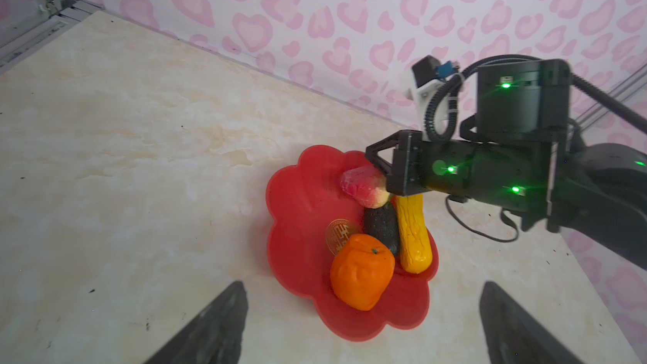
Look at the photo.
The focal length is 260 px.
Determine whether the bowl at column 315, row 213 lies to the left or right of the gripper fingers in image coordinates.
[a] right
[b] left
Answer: [b] left
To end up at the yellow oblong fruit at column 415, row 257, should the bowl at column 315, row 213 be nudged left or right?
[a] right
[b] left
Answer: [a] right
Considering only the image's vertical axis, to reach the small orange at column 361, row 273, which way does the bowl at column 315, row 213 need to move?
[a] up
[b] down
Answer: [b] down
